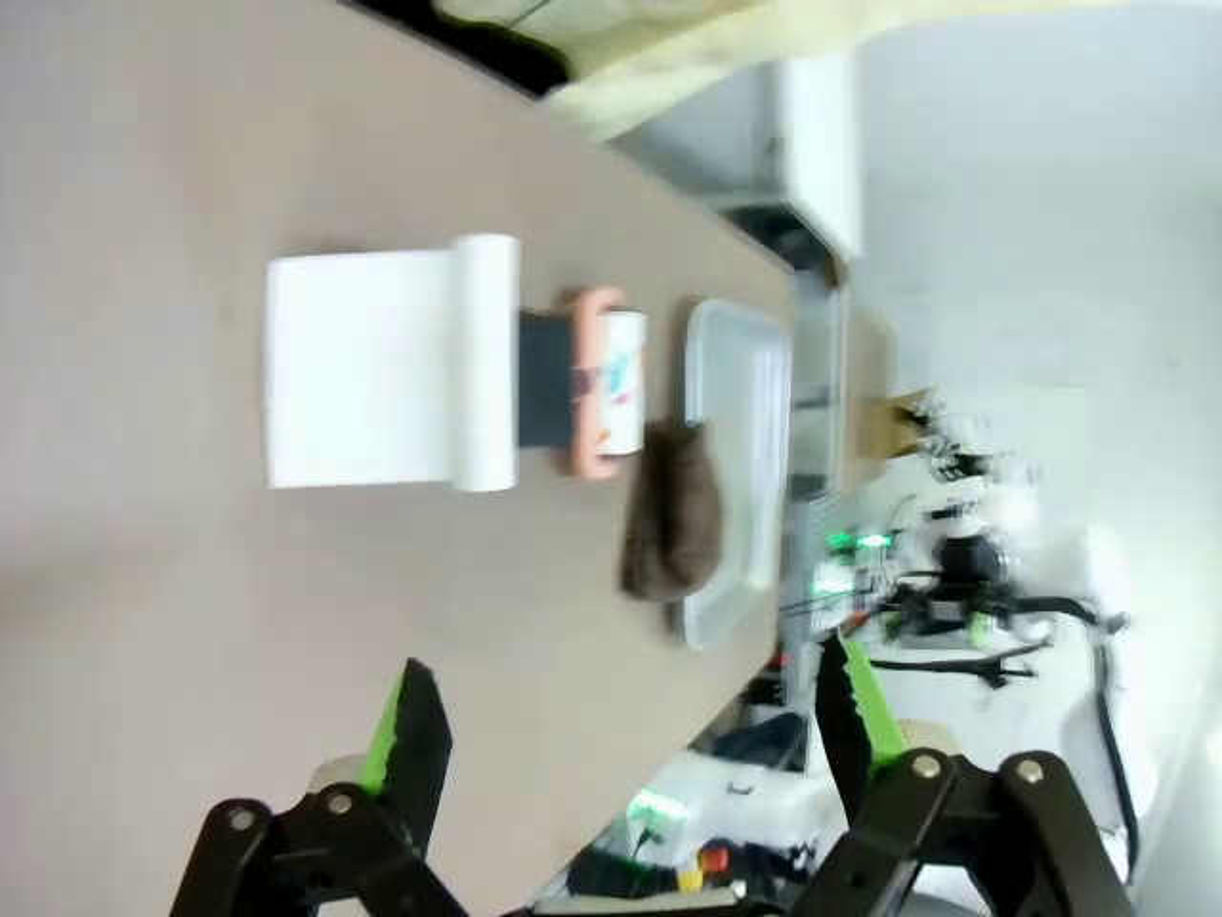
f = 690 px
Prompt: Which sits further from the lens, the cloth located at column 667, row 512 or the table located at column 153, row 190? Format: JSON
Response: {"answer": "cloth"}

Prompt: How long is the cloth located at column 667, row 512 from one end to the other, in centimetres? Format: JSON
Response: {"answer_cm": 16.5}

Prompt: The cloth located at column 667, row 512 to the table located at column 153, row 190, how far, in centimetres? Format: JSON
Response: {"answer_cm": 47.7}

